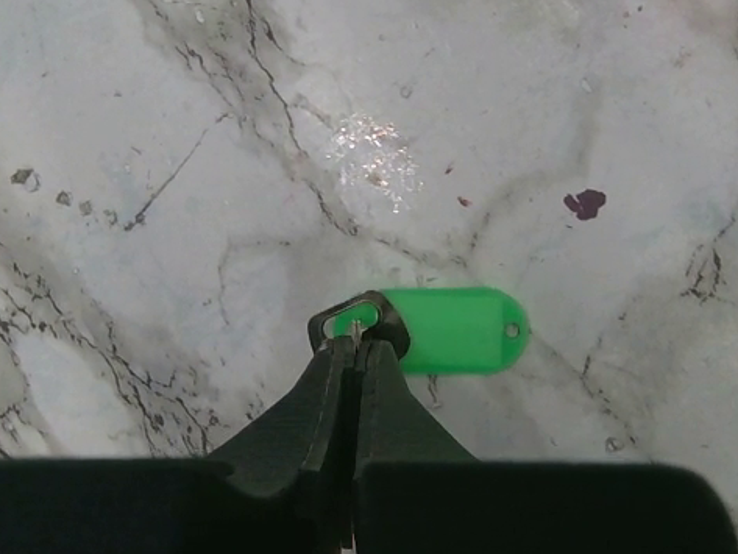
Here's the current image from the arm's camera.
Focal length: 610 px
What depth would a depth sensor at the camera report for the surface at [375, 110]? Give it in cm.
~16.0 cm.

Check whether the distance from the camera to the marble table at [585, 85] is below 9 cm.
Nope.

I'm trying to tell which is farther from the camera, the green key at [457, 330] or the surface at [94, 306].
The surface at [94, 306].

I'd like the distance from the camera to the surface at [592, 331]. Give it in cm.
~15.1 cm.

Which sits in front relative to the camera, the surface at [67, 80] or the surface at [564, 117]?
The surface at [564, 117].

Could you estimate how far the surface at [200, 200] is from the camera? Give it in cm.
~17.0 cm.

